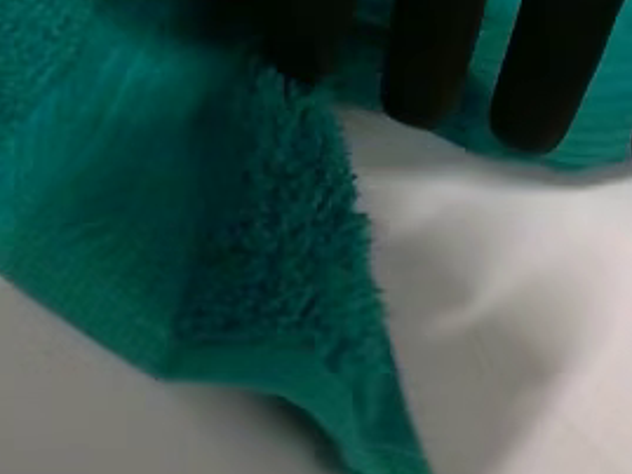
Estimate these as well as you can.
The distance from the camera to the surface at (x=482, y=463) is 0.166 m.
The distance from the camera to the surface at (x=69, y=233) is 0.148 m.
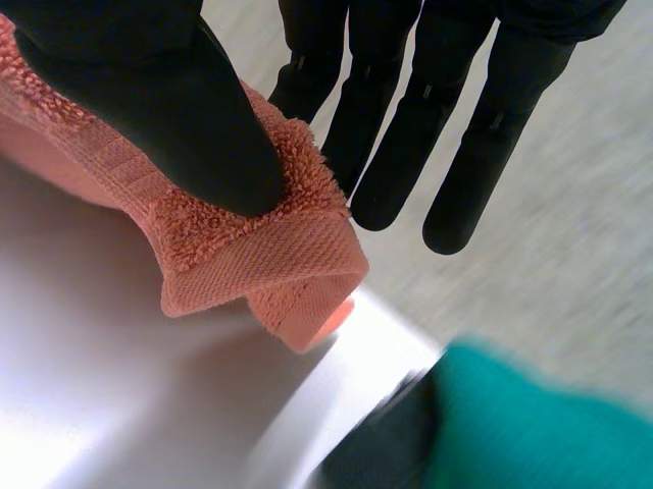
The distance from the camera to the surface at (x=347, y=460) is 0.207 m.
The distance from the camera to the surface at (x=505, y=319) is 0.578 m.
